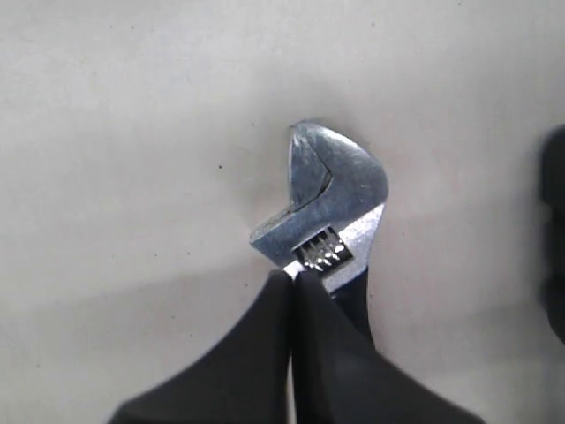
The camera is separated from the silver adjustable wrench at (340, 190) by 5.5 in.
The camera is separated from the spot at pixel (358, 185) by 5.5 in.
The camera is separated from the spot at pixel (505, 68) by 6.0 in.
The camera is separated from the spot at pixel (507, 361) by 6.9 in.
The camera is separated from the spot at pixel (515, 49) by 5.9 in.
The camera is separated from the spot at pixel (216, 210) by 6.2 in.
